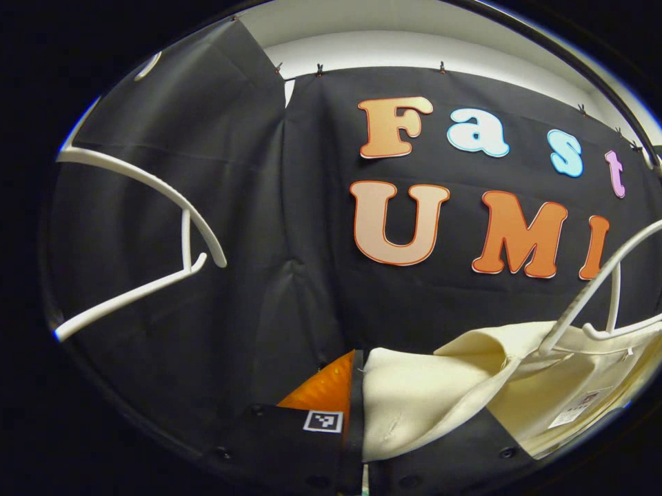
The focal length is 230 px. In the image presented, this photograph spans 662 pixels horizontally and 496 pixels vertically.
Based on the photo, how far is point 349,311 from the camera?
0.921m

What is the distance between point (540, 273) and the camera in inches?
20.87

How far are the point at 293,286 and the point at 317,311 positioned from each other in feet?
0.616

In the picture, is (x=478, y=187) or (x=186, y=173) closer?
(x=186, y=173)

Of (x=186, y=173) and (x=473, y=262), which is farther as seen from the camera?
(x=473, y=262)

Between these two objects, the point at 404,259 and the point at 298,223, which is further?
the point at 298,223

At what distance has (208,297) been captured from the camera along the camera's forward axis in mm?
552

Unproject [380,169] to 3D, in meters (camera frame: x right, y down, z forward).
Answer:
(0.174, -0.327, 0.746)

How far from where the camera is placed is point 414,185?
0.702 metres

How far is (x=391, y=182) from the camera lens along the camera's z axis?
735 millimetres

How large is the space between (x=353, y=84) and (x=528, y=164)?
2.825 feet

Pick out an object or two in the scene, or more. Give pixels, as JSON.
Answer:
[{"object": "cream garment", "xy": [435, 392]}, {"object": "white hanger", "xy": [614, 303]}]

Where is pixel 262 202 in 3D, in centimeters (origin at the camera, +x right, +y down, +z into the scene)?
(-25.8, -18.7, 77.4)

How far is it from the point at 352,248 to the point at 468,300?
1.650 feet

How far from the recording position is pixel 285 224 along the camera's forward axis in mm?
883

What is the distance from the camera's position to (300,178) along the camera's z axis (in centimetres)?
87.7

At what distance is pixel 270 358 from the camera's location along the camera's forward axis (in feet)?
2.436

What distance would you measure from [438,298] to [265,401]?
0.846 metres
